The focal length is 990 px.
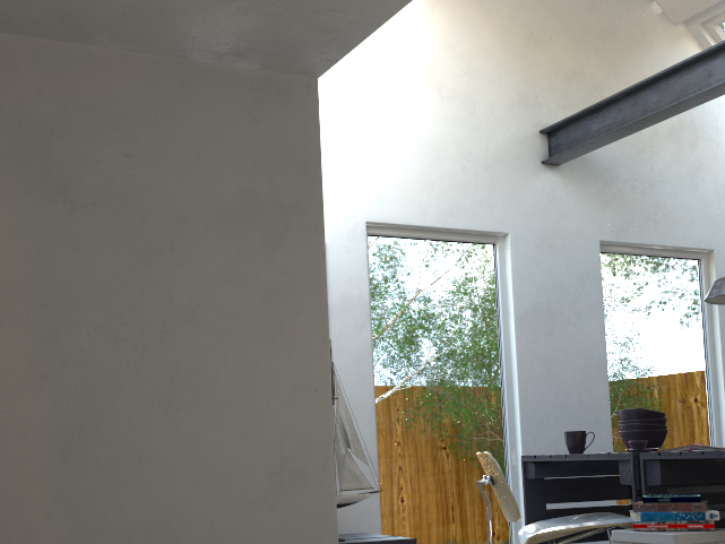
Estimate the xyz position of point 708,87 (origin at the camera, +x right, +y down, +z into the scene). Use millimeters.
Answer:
(1719, -900, 5217)

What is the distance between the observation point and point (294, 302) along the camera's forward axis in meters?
3.34

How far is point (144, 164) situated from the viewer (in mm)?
3175

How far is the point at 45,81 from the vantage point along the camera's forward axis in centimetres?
307

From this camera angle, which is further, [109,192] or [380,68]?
[380,68]

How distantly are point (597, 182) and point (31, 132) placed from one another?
430 cm

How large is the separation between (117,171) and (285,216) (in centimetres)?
59

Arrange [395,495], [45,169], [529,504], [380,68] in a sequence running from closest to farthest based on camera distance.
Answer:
1. [45,169]
2. [529,504]
3. [395,495]
4. [380,68]

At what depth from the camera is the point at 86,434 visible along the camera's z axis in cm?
292

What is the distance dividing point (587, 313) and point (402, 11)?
2.13 meters

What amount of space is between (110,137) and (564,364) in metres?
3.75

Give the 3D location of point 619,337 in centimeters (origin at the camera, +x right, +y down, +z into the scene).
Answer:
(163, 43, 648)

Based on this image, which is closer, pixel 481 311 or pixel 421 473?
pixel 421 473

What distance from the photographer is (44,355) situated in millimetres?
2902

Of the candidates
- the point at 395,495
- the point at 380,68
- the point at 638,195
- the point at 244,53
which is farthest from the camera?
the point at 638,195

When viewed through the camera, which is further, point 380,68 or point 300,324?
point 380,68

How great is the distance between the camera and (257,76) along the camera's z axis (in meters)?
3.43

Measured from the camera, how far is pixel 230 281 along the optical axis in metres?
3.24

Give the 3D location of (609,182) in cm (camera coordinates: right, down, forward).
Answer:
(157, -55, 657)

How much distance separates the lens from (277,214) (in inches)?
133

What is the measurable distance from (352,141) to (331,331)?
43.2 inches

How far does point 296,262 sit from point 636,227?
150 inches

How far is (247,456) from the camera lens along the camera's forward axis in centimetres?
315
